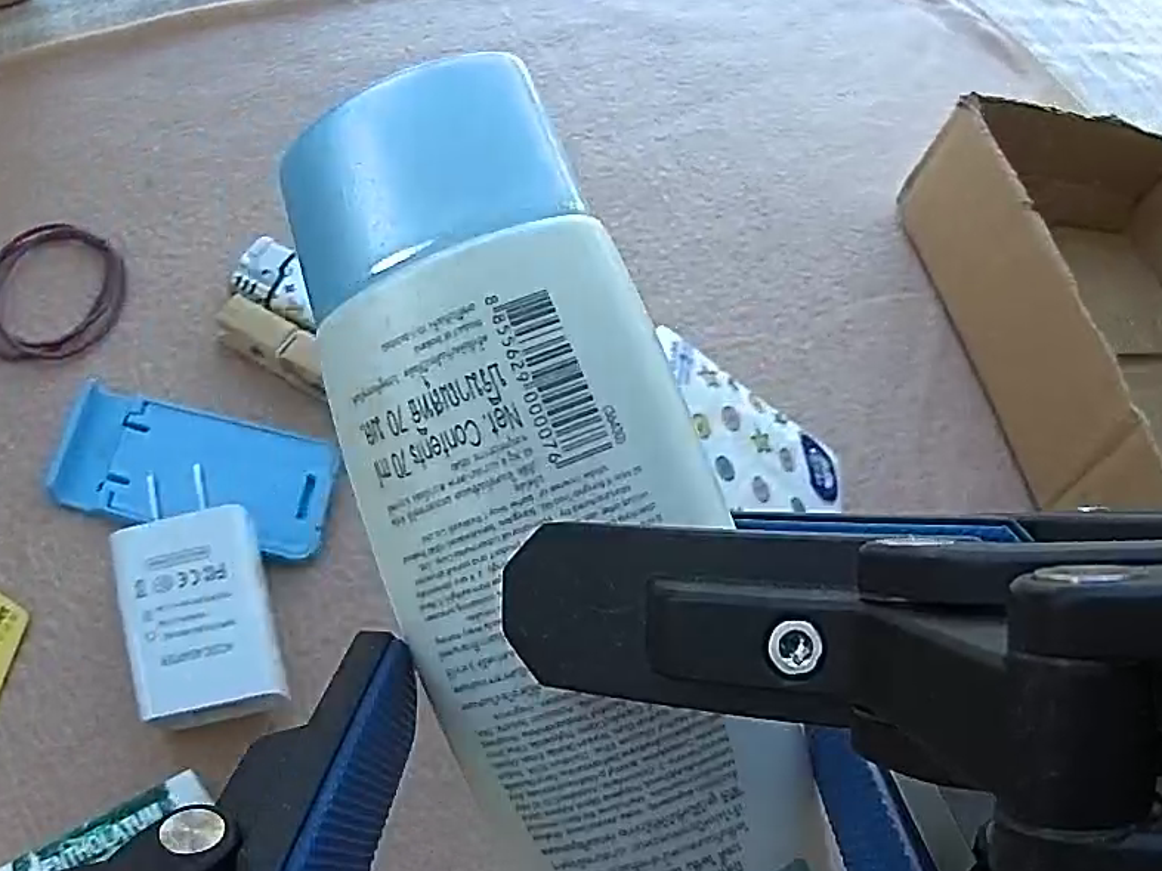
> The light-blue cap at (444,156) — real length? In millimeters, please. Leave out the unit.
40
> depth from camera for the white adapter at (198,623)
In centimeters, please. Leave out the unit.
18.7
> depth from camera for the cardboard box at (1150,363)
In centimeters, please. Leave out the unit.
36.7
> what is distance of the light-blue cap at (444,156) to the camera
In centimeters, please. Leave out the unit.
11.7
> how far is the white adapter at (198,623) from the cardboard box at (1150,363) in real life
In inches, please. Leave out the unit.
15.5
